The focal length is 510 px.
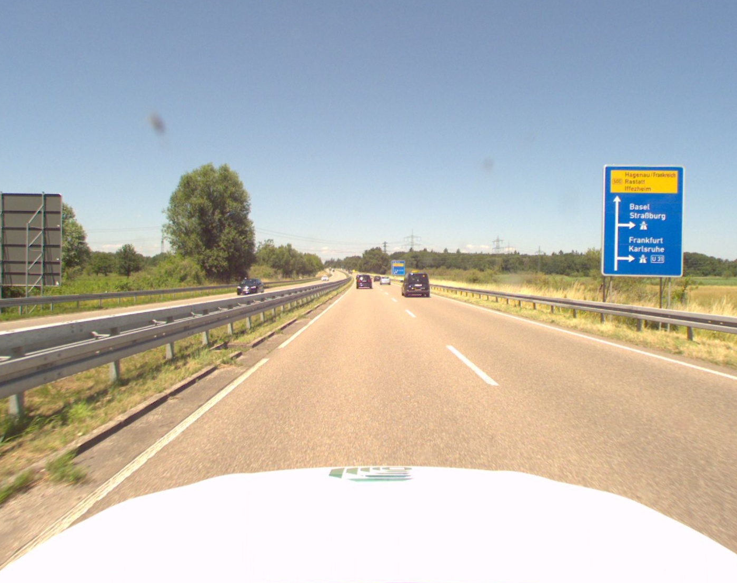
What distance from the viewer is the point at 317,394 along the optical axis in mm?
6558

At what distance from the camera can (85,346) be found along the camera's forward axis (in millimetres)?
5698

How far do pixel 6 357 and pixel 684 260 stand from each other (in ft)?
57.6

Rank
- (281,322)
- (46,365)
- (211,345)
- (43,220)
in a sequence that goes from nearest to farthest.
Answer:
(46,365)
(211,345)
(281,322)
(43,220)

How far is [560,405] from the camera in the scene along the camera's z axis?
19.6 ft

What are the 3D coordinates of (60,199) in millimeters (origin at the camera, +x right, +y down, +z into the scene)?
(-13902, -4085, 22734)

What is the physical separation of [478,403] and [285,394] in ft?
7.98

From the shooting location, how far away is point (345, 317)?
1905 cm

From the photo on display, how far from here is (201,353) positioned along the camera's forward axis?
906 cm

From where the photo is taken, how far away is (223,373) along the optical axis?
808cm

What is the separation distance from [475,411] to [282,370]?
3702 mm

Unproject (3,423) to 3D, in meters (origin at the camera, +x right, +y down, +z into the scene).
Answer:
(-3.41, 1.21, 4.79)

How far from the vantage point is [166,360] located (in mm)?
8530

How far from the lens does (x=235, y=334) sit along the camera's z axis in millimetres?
12443

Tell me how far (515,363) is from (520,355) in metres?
1.02

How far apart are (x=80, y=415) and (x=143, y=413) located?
63 centimetres

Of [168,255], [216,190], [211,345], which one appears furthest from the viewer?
[216,190]

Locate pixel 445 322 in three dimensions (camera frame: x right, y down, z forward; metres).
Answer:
(2.52, 0.97, 16.85)

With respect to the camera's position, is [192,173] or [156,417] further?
[192,173]

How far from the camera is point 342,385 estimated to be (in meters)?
7.07

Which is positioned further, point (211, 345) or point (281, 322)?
point (281, 322)

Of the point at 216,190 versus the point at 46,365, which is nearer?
the point at 46,365

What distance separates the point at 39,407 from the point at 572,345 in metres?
9.71
